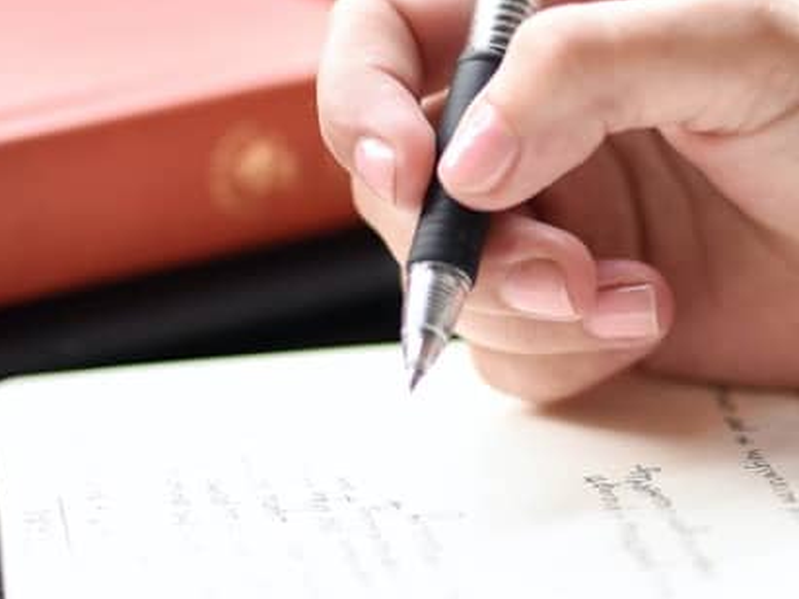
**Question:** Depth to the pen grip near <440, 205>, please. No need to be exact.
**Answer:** The pen grip near <440, 205> sits about 62 centimetres away.

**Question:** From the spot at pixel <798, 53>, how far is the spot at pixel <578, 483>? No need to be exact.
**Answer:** The distance is about 8 centimetres.

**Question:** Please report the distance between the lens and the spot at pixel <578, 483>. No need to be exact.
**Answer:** It's roughly 61 centimetres from the lens.

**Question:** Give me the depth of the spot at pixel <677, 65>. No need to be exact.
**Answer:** The depth is 61 centimetres.

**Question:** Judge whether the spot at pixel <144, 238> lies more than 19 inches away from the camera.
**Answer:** Yes.

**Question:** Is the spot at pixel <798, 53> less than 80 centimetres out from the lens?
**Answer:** Yes.

